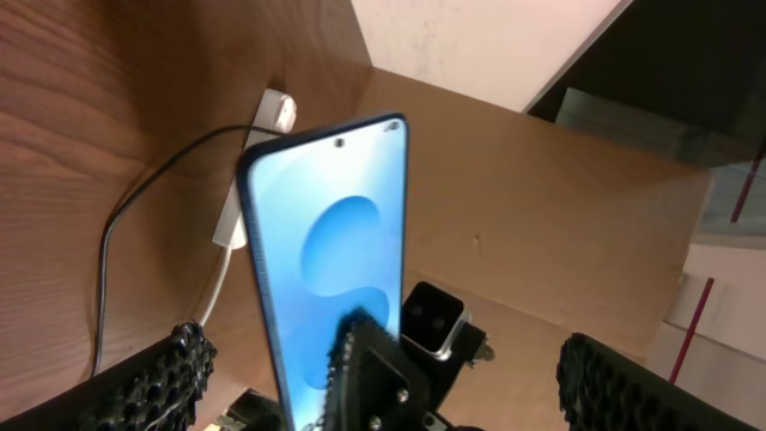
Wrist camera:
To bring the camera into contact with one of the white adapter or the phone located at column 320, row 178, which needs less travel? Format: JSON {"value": "the phone"}
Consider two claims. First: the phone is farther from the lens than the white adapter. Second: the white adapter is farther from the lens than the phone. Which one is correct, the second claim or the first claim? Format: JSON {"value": "the second claim"}
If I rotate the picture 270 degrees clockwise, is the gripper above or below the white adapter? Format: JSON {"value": "above"}
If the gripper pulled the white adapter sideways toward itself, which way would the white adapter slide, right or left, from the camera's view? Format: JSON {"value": "right"}
